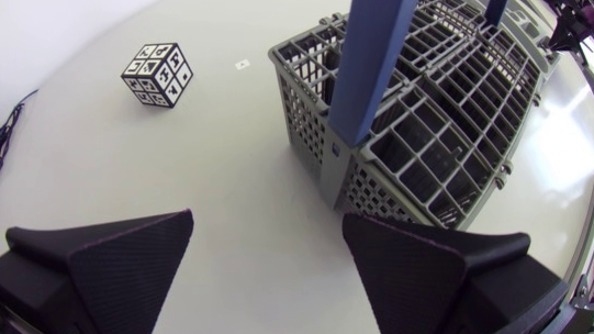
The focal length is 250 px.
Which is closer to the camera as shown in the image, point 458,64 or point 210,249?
point 458,64

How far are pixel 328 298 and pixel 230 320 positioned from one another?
8.8 centimetres

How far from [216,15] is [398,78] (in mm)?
379

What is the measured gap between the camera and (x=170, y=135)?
0.26m

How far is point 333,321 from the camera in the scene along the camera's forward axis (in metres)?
0.18

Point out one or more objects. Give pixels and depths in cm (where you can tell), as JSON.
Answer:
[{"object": "grey mesh plastic basket", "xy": [444, 108]}, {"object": "white table", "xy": [224, 175], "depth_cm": 24.0}]

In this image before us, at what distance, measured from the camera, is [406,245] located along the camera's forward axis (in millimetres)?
69

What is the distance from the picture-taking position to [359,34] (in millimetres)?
69

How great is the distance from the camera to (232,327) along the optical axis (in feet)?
0.59

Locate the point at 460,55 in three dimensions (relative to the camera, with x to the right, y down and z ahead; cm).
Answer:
(12.0, -7.6, 13.7)

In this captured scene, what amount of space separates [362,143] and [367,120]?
0.02 meters

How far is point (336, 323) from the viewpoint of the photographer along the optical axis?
18.0 cm

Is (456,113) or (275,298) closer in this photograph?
(456,113)

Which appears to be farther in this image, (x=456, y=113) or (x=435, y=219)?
(x=456, y=113)

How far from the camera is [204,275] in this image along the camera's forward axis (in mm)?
200

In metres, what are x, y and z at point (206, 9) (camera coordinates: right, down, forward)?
(-0.164, -0.300, 0.382)

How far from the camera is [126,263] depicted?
57 mm

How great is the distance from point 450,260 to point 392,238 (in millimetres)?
29
